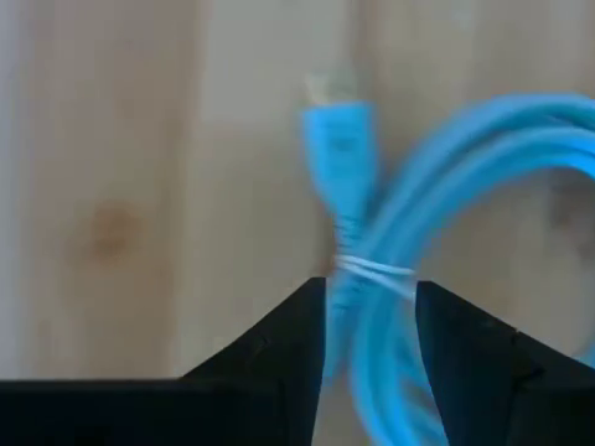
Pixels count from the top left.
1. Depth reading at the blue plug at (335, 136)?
Approx. 121 mm.
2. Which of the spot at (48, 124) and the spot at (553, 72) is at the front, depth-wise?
The spot at (48, 124).
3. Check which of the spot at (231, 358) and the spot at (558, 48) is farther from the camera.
The spot at (558, 48).
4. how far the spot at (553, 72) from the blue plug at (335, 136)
Approx. 103 mm.
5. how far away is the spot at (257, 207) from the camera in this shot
Approx. 130 mm.
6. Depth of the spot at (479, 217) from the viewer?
Approx. 145 mm.
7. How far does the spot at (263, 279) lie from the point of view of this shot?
Approx. 133 mm.
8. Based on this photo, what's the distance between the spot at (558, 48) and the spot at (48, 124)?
Approx. 181 mm.
